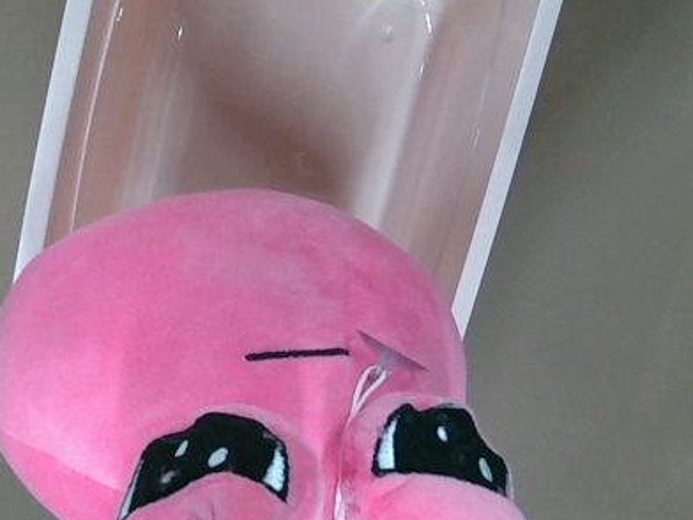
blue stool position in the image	not in the image
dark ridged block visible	no
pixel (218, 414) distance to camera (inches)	6.6
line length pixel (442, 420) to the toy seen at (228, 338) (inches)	2.7
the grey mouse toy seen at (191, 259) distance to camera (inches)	not visible
